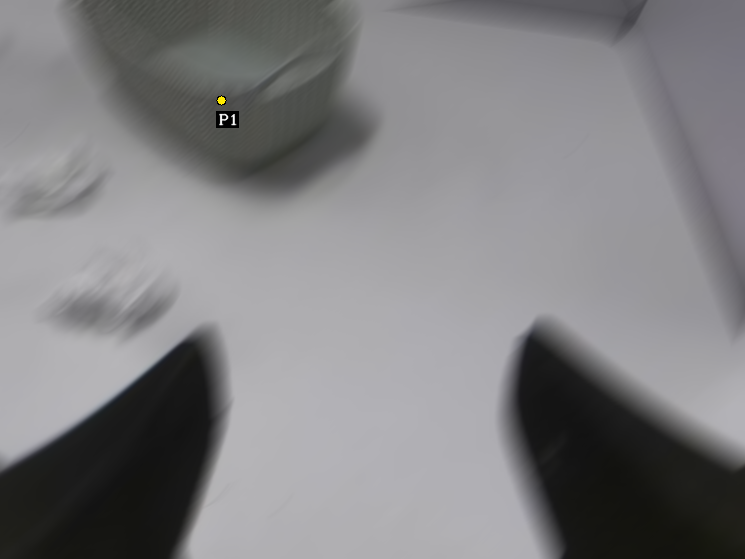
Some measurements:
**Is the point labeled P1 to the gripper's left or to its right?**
Left.

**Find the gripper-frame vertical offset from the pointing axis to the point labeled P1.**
Up: 0.012 m.

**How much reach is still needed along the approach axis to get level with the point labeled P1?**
Around 0.284 m.

